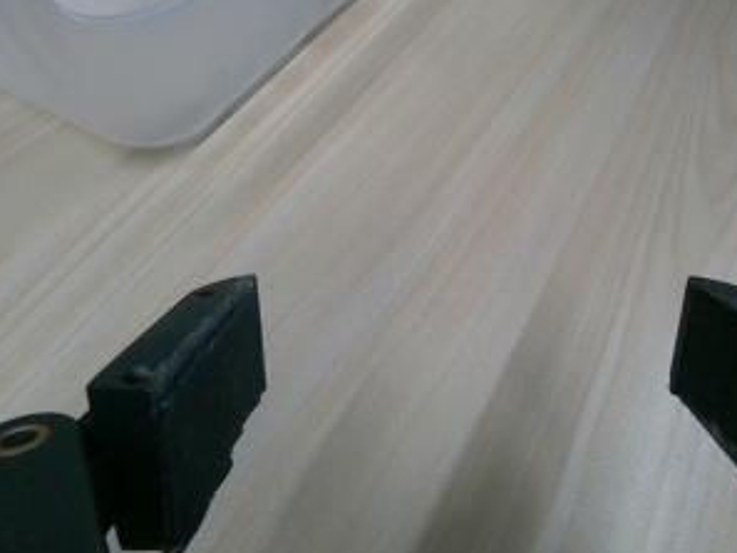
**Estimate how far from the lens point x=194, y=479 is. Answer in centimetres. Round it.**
Somewhere near 7 centimetres.

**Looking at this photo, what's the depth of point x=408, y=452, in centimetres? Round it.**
It's about 13 centimetres away.

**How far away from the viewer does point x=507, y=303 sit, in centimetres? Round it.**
Roughly 15 centimetres.

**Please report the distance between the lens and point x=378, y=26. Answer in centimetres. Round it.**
I'd estimate 22 centimetres.

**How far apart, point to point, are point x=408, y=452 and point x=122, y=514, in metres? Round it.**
They're about 0.08 metres apart.

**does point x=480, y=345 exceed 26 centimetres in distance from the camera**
no

